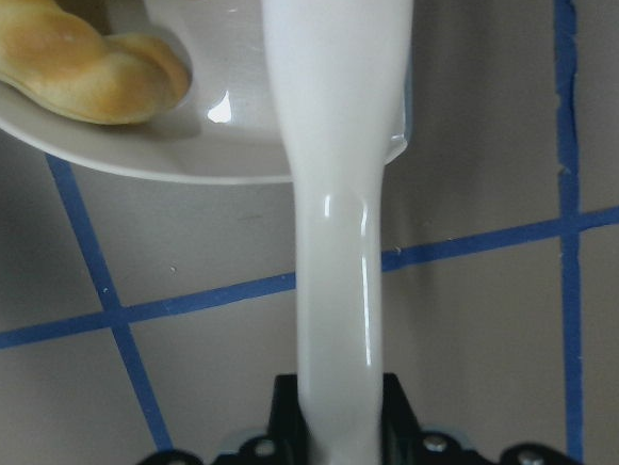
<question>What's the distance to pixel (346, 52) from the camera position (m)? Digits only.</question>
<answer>0.120</answer>
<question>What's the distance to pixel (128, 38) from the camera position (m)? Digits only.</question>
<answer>0.191</answer>
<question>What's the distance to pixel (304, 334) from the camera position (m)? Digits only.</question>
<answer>0.132</answer>
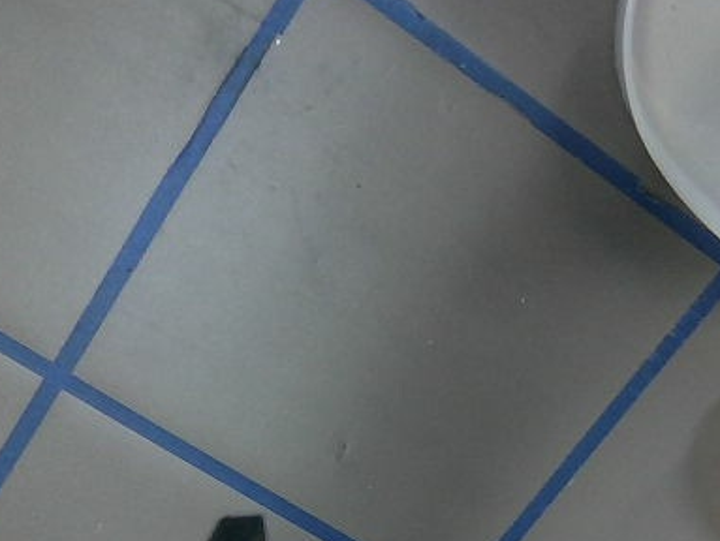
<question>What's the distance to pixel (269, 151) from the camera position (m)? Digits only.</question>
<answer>0.399</answer>
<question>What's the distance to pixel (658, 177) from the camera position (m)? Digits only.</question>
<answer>0.395</answer>
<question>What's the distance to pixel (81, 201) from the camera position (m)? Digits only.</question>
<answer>0.407</answer>
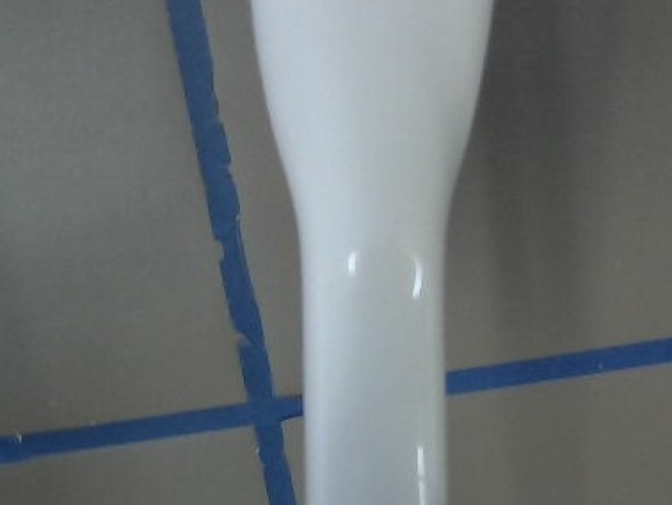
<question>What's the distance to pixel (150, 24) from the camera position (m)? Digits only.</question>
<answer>0.237</answer>
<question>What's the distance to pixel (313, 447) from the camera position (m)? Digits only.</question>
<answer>0.126</answer>
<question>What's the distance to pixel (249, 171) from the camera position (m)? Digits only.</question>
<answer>0.255</answer>
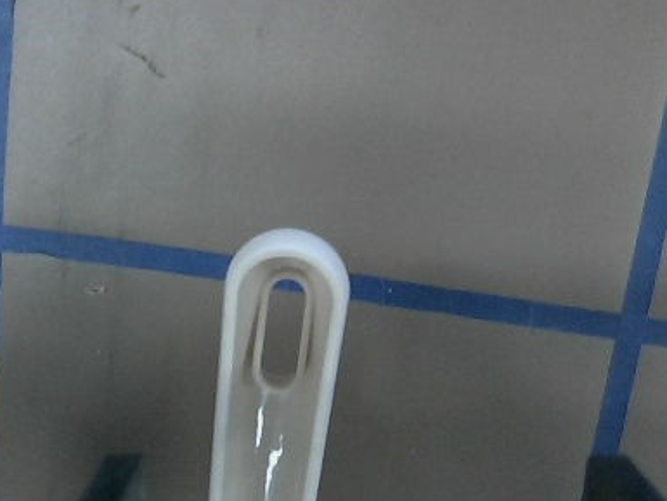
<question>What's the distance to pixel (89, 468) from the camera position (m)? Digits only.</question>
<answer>0.291</answer>
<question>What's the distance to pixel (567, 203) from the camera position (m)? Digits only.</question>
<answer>0.281</answer>
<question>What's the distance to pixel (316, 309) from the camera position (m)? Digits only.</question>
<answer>0.285</answer>
